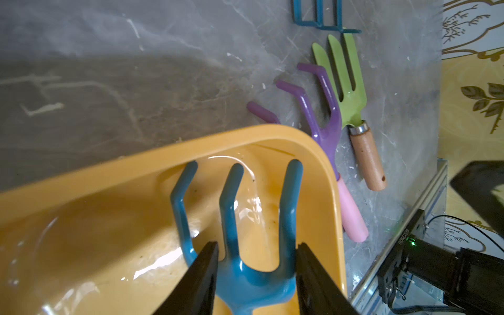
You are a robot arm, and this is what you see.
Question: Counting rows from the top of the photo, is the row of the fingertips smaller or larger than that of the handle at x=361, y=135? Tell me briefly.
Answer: The row number is larger for the fingertips.

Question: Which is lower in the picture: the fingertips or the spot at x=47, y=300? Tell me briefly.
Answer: The spot at x=47, y=300 is lower in the picture.

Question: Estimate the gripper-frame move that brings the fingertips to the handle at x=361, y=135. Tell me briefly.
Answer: Roughly 128 mm right, 12 mm up and 132 mm forward.

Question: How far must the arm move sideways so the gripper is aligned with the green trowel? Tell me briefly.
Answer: 120 mm right or so.

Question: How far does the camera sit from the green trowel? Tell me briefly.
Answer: Maybe 209 mm.

